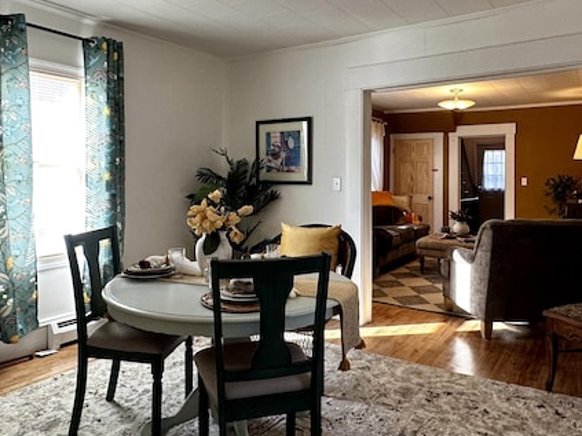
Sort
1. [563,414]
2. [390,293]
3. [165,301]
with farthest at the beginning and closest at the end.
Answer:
[390,293], [563,414], [165,301]

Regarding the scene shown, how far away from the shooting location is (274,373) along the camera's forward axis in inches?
71.8

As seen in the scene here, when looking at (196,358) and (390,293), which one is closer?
(196,358)

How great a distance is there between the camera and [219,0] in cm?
341

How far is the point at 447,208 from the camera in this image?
8.62 m

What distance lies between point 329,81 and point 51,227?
267cm

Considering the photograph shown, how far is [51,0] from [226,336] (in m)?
2.92

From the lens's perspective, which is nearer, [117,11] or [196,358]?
[196,358]

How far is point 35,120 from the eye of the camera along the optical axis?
139 inches

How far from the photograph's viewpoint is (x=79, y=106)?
12.5ft

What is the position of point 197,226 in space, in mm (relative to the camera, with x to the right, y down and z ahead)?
(-441, 38, 2282)

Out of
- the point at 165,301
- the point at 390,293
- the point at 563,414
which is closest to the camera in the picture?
the point at 165,301

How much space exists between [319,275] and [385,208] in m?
5.89

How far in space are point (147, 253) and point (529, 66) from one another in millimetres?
3424

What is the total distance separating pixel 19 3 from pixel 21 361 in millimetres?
2509

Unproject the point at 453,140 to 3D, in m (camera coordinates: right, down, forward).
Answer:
(2.81, -1.34, 8.48)

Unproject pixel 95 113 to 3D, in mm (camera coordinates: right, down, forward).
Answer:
(-1533, -821, 3773)

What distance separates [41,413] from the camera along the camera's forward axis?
8.60 ft

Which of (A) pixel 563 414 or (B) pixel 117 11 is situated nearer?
(A) pixel 563 414

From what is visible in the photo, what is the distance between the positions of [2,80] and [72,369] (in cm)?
196

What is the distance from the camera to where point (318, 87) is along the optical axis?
4530 mm

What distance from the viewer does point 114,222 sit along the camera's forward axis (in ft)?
12.8

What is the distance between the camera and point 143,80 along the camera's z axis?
167 inches
